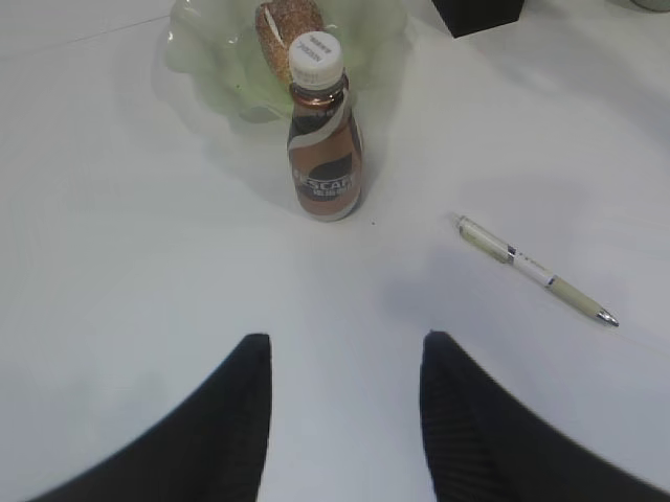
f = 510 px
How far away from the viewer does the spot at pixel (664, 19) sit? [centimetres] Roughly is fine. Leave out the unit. 51
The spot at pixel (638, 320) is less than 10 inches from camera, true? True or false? False.
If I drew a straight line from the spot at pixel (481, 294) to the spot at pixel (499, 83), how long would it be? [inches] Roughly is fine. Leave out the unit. 8
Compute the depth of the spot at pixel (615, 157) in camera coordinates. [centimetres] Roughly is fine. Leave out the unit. 44
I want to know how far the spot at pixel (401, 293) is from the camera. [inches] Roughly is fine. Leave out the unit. 16
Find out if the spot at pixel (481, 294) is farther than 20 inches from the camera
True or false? False.
